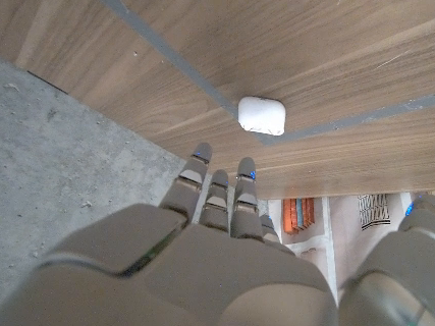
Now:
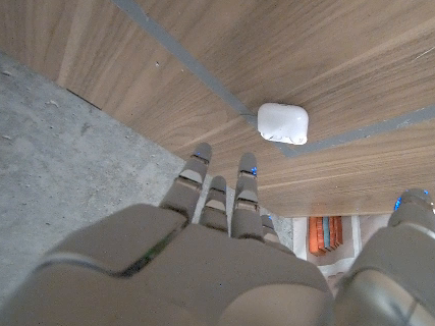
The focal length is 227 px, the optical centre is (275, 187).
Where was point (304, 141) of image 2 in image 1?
[281, 132]
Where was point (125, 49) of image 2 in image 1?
[101, 37]
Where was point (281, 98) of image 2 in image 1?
[260, 92]
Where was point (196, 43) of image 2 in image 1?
[178, 37]
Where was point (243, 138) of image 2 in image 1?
[223, 126]
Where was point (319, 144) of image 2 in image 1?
[294, 134]
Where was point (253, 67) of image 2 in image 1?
[234, 64]
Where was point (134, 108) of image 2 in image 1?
[107, 94]
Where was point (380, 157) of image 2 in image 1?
[348, 147]
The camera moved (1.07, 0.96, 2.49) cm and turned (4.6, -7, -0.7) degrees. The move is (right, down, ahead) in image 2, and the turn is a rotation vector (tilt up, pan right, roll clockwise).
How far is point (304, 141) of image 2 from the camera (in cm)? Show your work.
Match in image 1: (281, 132)
Lens distortion: small, but non-square pixels can throw off triangulation
Depth by eye ≈ 27.7 cm
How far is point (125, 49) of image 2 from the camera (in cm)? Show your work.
Match in image 1: (101, 37)
Lens distortion: small, but non-square pixels can throw off triangulation
Depth by eye ≈ 23.7 cm
